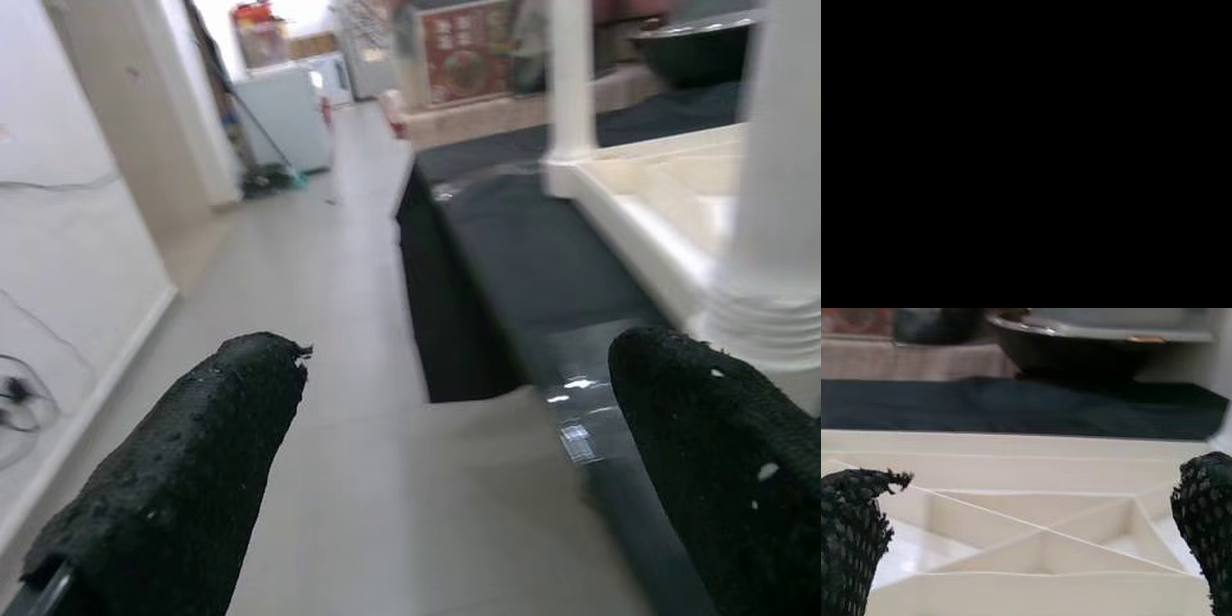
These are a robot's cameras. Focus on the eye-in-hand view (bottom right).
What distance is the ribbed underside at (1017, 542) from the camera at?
32 centimeters.
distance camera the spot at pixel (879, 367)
113 centimeters.
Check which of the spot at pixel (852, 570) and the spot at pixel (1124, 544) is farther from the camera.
The spot at pixel (1124, 544).
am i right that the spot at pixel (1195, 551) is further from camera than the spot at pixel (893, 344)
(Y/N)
N.
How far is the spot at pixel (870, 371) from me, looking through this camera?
112 centimeters.
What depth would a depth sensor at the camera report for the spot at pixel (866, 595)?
9 centimeters.
